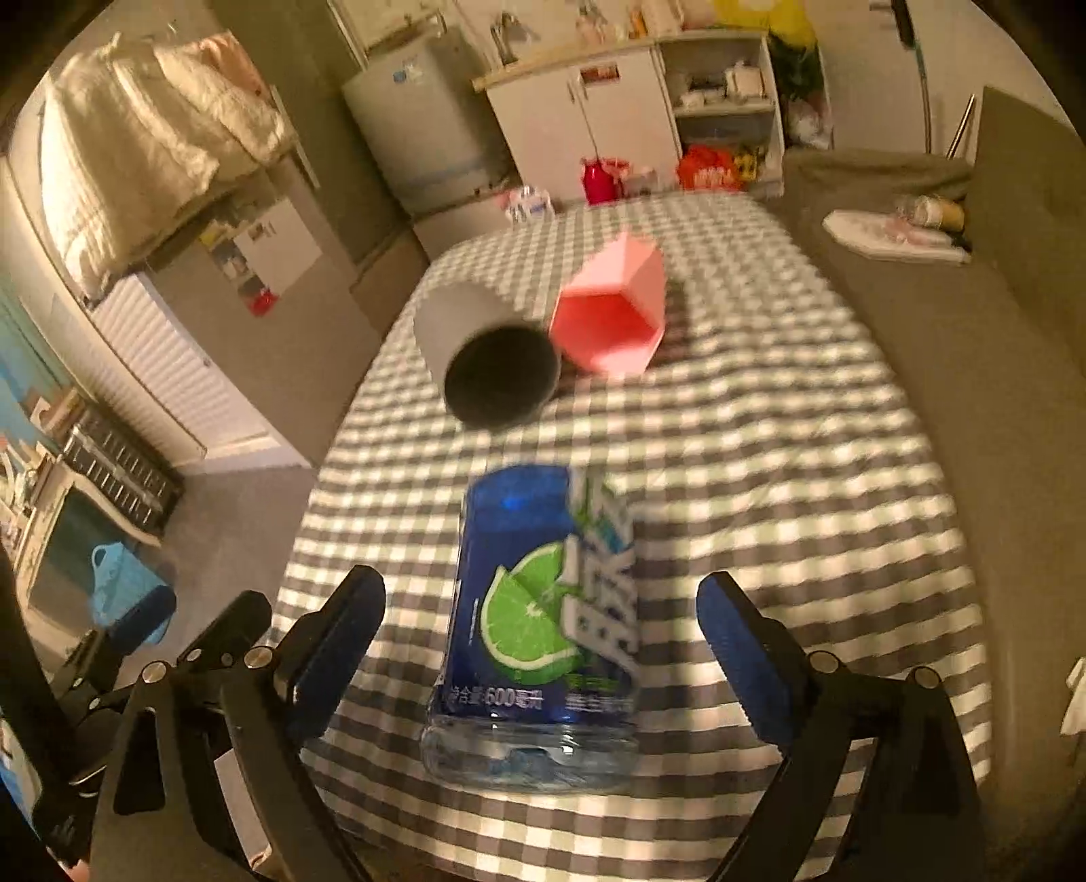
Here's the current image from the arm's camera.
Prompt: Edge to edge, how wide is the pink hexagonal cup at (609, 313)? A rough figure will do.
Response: 2 inches

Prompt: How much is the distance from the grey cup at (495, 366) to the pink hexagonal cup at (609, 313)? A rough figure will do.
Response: 3 inches

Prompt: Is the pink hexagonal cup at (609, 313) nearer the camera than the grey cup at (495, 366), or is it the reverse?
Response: the pink hexagonal cup

